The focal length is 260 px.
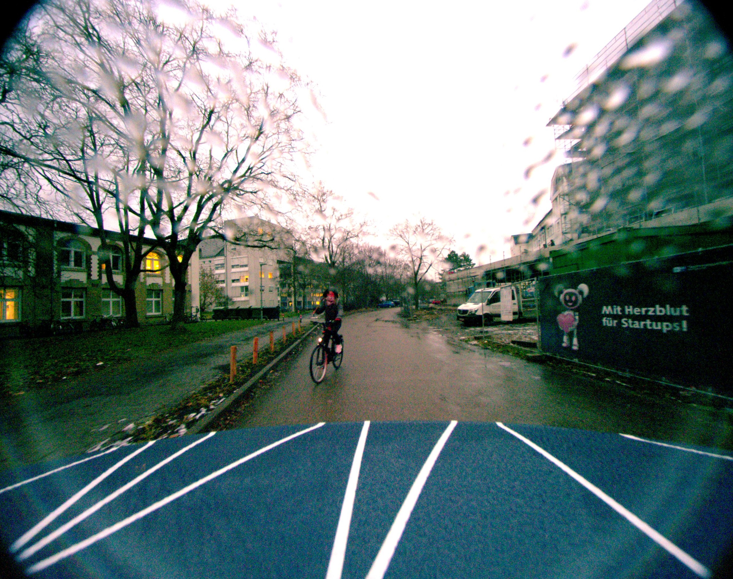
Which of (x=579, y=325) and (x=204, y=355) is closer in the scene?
(x=579, y=325)

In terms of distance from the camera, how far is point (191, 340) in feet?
35.6

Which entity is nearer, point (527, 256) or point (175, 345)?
point (175, 345)

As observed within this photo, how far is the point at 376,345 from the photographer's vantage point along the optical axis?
1017 cm

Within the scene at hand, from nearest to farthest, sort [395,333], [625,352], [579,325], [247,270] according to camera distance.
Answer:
1. [625,352]
2. [579,325]
3. [395,333]
4. [247,270]

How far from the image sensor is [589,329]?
4812mm

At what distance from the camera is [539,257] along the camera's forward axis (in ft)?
82.9

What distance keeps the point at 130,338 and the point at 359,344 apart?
11.2m

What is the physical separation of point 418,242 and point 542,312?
78.1 ft

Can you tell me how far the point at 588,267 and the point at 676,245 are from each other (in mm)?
1392

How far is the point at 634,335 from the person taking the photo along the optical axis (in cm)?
401

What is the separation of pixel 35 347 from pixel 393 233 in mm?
25363

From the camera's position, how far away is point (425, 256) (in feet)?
87.5

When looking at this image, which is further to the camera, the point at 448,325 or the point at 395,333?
the point at 448,325

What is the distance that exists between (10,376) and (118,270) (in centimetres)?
1951

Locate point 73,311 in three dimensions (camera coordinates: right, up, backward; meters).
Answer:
(-23.60, -1.53, -20.65)

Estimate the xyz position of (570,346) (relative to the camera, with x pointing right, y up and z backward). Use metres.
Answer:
(4.08, -1.09, -5.18)

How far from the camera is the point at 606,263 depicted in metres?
5.60

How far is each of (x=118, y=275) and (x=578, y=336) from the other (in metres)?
29.0

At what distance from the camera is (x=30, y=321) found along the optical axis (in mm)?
16486

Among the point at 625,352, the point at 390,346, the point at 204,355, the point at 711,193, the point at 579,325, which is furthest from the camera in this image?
the point at 711,193

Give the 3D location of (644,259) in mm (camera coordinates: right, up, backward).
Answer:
(5434, 653, -5062)

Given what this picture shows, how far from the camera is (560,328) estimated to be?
5.52 m
